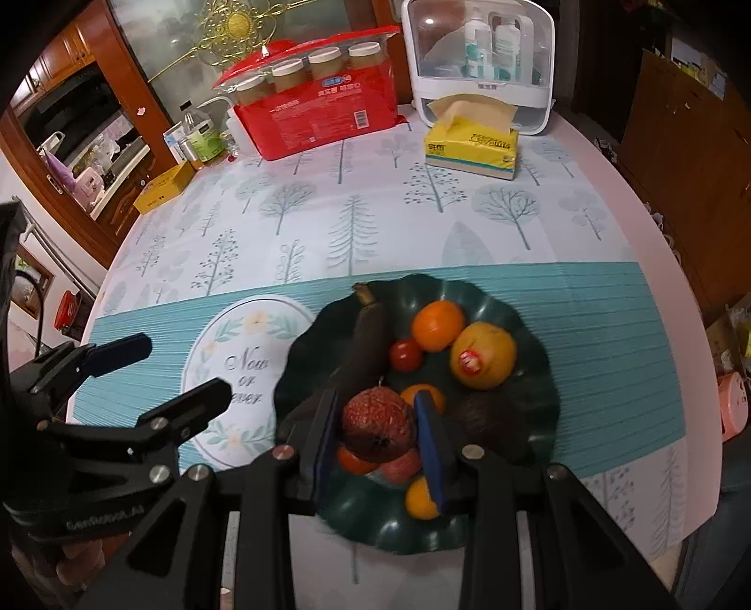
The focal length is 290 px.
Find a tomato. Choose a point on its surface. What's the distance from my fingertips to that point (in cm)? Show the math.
Where the fingertips would meet: at (379, 401), depth ≈ 12.9 cm
Tomato: at (405, 354), depth ≈ 22.9 cm
Forward = object depth − fingertip depth = 22.9 − 12.9 = 10.0 cm
Right of the fingertips ≈ 2.2 cm
Down from the fingertips ≈ -1.1 cm
Total distance = √(forward² + right² + down²) = √(10.0² + 2.2² + (-1.1)²) = 10.3 cm
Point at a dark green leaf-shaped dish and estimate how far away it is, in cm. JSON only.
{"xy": [366, 511], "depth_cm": 18.8}
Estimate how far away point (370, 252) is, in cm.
32.1
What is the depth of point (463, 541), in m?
0.156
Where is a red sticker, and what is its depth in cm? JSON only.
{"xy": [470, 361], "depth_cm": 19.5}
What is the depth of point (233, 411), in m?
0.262
